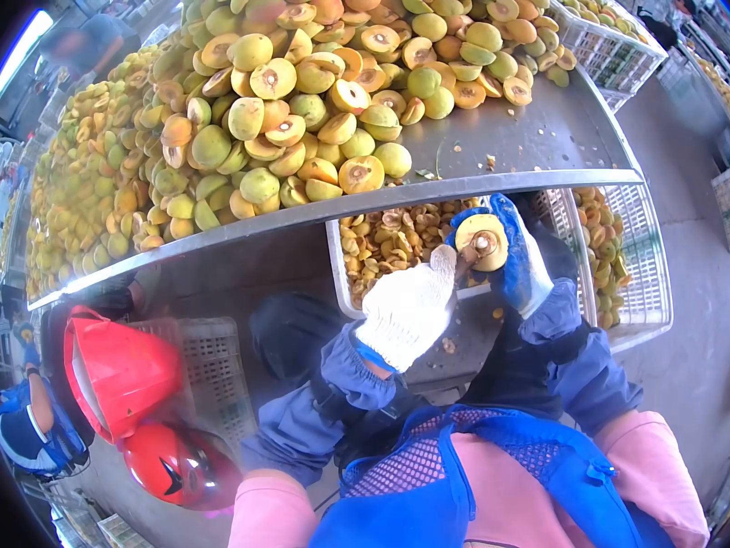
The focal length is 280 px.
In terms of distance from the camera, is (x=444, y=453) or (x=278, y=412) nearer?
(x=444, y=453)

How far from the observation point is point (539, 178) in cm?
34.1

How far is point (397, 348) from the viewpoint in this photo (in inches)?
10.54

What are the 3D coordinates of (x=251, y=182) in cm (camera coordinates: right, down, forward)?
(-16.0, -12.5, 35.4)

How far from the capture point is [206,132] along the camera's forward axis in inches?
12.60

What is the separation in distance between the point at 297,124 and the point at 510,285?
0.338m

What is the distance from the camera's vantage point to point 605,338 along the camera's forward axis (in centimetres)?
24.3

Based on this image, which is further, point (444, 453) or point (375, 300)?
point (375, 300)

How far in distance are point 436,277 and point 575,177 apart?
0.314 m

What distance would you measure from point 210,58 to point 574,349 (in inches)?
24.75

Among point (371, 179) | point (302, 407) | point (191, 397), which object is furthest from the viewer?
point (191, 397)

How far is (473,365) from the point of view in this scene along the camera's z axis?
0.737 metres

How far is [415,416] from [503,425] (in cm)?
14.9

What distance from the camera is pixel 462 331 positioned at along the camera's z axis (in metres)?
0.735

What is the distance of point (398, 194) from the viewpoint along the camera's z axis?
365mm

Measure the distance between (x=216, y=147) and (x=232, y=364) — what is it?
66.4 centimetres

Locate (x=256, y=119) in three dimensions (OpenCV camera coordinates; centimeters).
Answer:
(-14.5, -19.8, 30.7)

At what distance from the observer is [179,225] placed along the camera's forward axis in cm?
40.4

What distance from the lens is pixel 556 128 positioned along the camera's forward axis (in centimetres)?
40.5

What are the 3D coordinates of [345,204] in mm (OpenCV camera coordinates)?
(-26, -93, 370)

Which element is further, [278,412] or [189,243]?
[189,243]

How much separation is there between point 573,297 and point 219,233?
476 millimetres

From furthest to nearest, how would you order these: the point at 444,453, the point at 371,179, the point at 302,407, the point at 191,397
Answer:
the point at 191,397 > the point at 371,179 > the point at 302,407 > the point at 444,453
